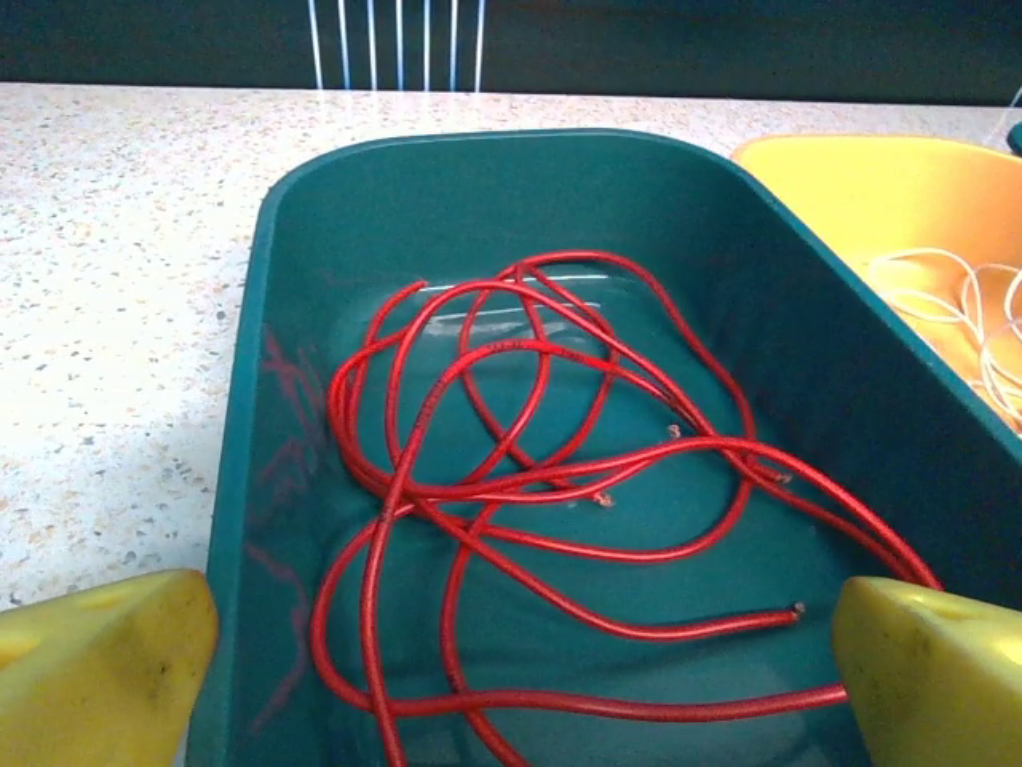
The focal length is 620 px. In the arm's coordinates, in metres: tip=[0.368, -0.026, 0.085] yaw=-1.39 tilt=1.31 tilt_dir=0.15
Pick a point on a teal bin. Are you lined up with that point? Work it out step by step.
Teal bin: at (374, 216)
Where the gripper would land, going straight down: (489, 742)
Error right in the image ≈ -0.051 m
Error up in the image ≈ 0.161 m
Image right, in the arm's axes = (cos(yaw), sin(yaw)) = (cos(-1.39), sin(-1.39)) = (0.180, -0.984)
Image up, in the arm's axes = (-sin(yaw), cos(yaw)) = (0.984, 0.180)
Move = error right × image right + error up × image up = -0.051 × (0.180, -0.984) + 0.161 × (0.984, 0.180) = (0.149, 0.079) m
New position = tip + move = (0.368, -0.026) + (0.149, 0.079) = (0.517, 0.053) m
Distance to move = √(0.149² + 0.079²) = 0.169 m
Lined up (within 0.02 m)? 0.169 ≥ 0.02, so no
